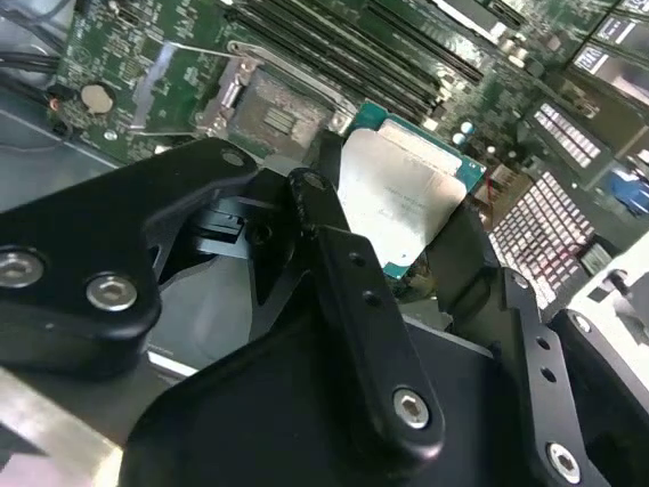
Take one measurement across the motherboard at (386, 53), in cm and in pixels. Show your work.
True span ≈ 33.8 cm
Edge pixels: (65, 53), (575, 53)
Span in the image = 575 - 65 = 510 px
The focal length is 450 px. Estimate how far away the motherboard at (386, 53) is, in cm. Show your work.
Depth = focal length × true span / span in the image = 450 × 33.8 / 510 = 29.8 cm
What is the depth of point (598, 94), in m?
0.250
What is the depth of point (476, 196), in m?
0.331
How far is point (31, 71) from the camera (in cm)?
31.6
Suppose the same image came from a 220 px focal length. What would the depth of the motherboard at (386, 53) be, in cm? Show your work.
Depth = focal length × true span / span in the image = 220 × 33.8 / 510 = 14.6 cm
